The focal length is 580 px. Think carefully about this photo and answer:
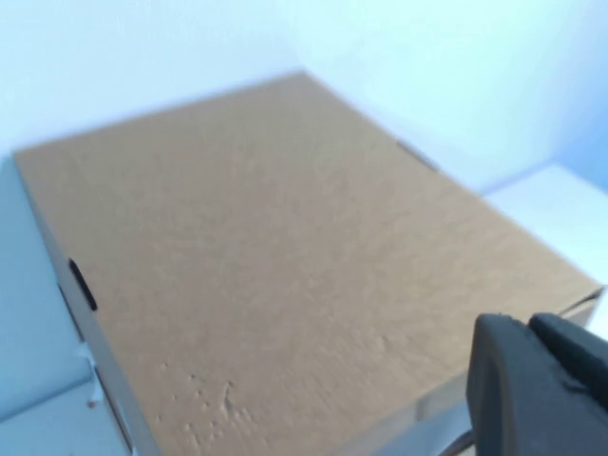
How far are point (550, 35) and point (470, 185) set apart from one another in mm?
233

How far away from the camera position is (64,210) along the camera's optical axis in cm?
39.3

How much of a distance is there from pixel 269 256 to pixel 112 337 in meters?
0.104

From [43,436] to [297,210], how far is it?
1.390ft

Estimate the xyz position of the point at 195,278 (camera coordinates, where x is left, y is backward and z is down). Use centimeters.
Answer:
(6.3, -34.8, 2.7)

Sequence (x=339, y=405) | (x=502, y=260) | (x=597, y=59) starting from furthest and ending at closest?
(x=597, y=59)
(x=502, y=260)
(x=339, y=405)

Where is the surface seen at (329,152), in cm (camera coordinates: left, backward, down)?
(-2.3, -44.8, -6.3)

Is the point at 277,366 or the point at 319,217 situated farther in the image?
the point at 319,217

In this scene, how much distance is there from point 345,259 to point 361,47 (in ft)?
1.028

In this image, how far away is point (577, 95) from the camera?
897 mm

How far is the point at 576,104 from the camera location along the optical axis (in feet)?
2.989

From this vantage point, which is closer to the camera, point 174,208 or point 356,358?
point 356,358

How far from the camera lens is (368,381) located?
0.302 m

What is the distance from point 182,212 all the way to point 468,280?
0.627 ft

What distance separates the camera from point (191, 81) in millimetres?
509

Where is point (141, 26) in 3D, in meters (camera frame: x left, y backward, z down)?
(0.124, -0.455, -0.162)

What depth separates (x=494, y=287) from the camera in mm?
352

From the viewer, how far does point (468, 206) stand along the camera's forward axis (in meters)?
0.403

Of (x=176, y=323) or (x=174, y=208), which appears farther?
(x=174, y=208)

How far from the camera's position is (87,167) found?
1.424ft

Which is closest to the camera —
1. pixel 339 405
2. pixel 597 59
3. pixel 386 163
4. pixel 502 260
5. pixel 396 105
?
pixel 339 405

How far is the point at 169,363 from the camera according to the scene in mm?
305
